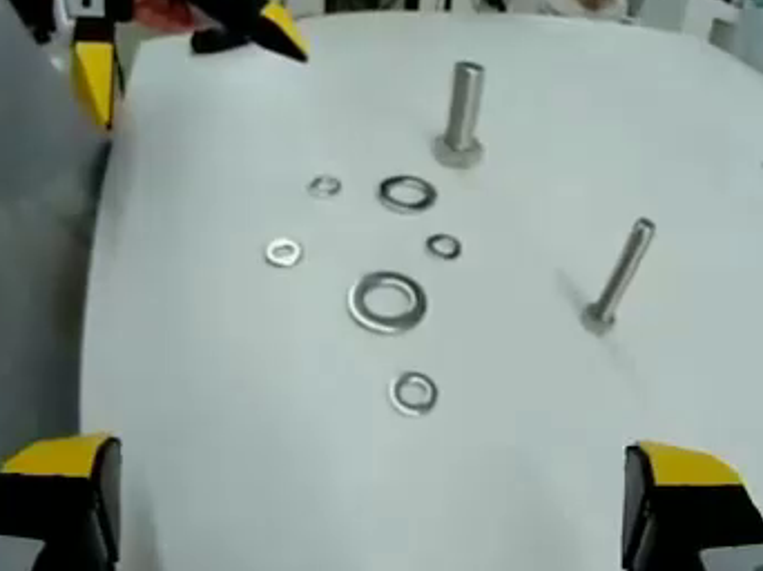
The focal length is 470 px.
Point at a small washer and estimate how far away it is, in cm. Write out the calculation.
Position in the image: (404, 192)
Opposite edges: (378, 194), (436, 194)
Apparent size = 436 - 378 = 58 px
Real size ~ 3.5 cm
Depth = focal length * real size / apparent size = 470 * 3.5 / 58 = 28.4 cm
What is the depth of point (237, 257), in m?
0.236
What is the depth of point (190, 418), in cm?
16.7
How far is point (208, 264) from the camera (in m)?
0.231
